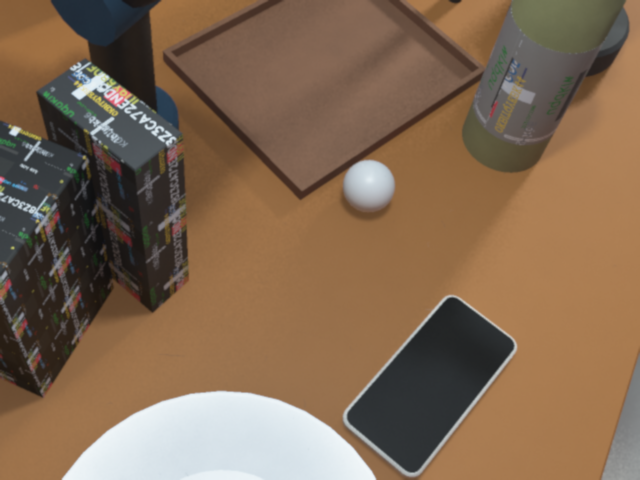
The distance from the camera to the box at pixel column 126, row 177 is 50.8cm.
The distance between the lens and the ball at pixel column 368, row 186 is 68.5cm.
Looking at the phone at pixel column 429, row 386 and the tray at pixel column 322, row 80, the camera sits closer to the phone.
